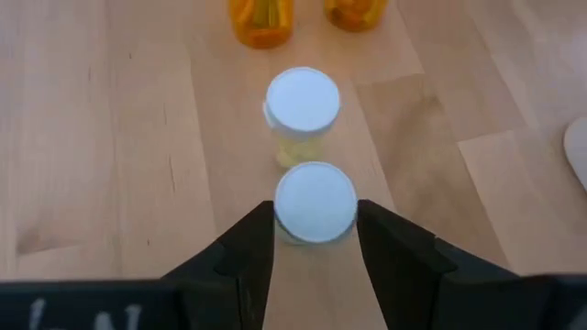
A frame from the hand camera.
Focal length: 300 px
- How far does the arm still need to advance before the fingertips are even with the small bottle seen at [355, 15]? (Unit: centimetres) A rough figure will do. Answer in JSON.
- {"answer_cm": 10}
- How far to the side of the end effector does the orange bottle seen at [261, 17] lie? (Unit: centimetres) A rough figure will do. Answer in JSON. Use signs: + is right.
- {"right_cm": -3}
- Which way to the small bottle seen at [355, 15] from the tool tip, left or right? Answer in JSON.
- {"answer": "right"}
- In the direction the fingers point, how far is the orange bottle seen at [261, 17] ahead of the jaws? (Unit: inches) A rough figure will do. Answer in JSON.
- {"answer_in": 4}
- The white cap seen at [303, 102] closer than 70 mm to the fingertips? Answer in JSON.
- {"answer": true}
